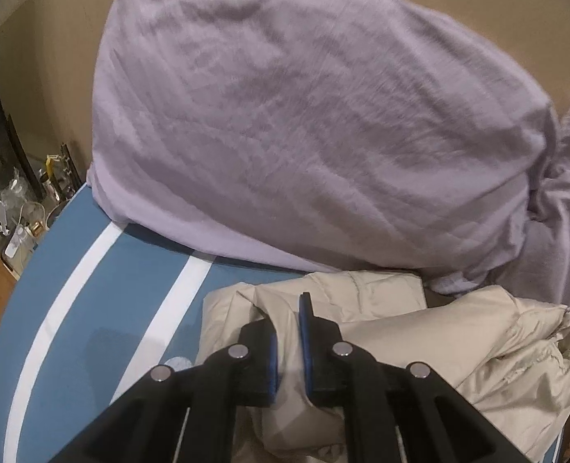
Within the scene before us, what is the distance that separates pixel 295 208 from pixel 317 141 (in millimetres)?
66

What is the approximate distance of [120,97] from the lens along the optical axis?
0.662 feet

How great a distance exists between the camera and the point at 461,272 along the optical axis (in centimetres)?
28.0

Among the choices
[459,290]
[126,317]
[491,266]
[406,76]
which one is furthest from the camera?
[459,290]

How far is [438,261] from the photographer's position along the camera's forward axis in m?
0.248

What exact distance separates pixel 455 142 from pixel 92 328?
15.76 inches

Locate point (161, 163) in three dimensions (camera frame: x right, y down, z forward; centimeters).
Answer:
(-12.3, -6.8, 22.4)

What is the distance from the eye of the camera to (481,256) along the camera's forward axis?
252 millimetres

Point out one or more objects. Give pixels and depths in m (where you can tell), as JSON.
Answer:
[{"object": "big lilac pillow", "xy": [310, 128], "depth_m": 0.185}, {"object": "beige padded jacket", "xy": [445, 341]}, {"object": "cluttered side shelf", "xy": [15, 214]}]

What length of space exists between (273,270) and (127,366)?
0.199m

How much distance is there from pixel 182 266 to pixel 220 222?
0.222ft

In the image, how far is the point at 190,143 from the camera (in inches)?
8.15

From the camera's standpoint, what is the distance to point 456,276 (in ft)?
0.943

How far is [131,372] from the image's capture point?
0.615 ft

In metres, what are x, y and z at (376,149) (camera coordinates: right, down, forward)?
(0.073, -0.067, 0.186)

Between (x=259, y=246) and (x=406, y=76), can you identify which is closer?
(x=406, y=76)

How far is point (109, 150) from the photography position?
0.233m

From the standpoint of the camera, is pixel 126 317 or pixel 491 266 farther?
pixel 491 266
